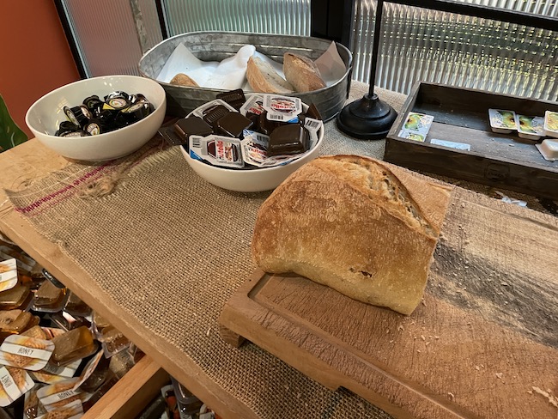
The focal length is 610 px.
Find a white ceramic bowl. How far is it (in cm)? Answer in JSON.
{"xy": [254, 174], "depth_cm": 82.0}
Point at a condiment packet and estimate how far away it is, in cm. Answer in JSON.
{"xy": [260, 151], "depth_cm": 84.3}
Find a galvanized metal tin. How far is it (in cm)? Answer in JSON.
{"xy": [228, 49], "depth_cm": 112.5}
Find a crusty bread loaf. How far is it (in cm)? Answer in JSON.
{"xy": [353, 229], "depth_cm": 64.8}
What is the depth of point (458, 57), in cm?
107.1
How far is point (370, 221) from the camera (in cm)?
64.3
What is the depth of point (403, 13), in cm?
107.8
